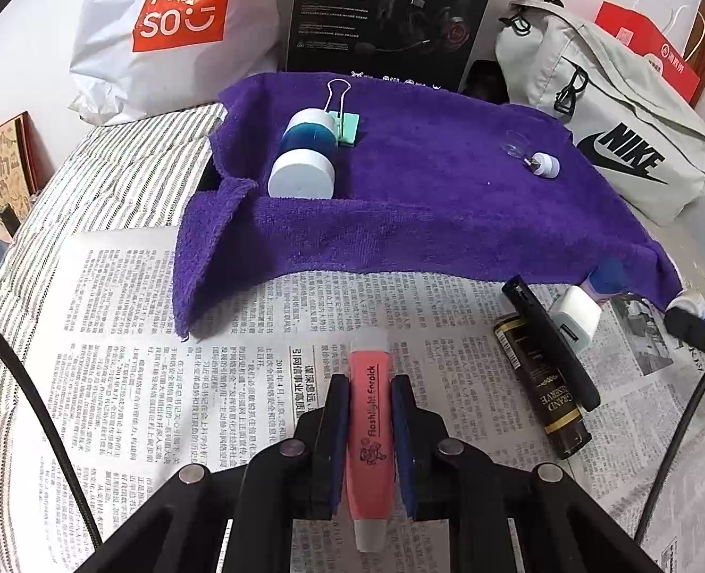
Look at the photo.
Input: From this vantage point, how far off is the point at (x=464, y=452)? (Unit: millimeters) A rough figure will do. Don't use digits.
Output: Seventy-one millimetres.
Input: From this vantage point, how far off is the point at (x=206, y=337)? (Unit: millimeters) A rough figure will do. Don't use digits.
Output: One hundred thirty-two millimetres.
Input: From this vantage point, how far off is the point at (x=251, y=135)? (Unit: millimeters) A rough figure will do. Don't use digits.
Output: Two hundred three millimetres.
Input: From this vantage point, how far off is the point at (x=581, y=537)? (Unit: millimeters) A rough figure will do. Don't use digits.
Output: Forty-one millimetres.
